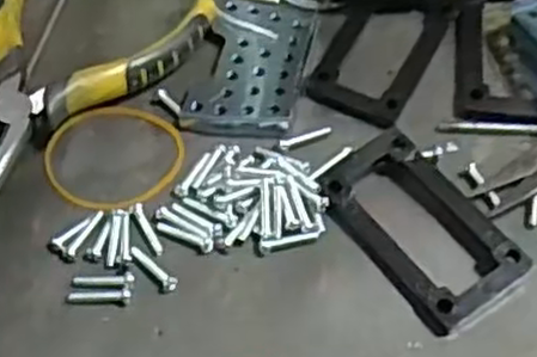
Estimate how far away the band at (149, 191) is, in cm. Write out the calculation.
Endpoints: (42, 157), (186, 157)
Actual size ≈ 5.9 cm
Apparent size = 186 − 42 = 144 px
Focal length ≈ 830 px
Depth = focal length × actual size ÷ apparent size = 830 × 5.9 ÷ 144 = 34.0 cm
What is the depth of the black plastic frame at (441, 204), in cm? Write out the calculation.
Endpoints: (352, 151), (488, 306)
Actual size ≈ 7.7 cm
Apparent size = √((488 − 352)² + (306 − 151)²) = 206 px
Depth = focal length × actual size ÷ apparent size = 830 × 7.7 ÷ 206 = 31.0 cm
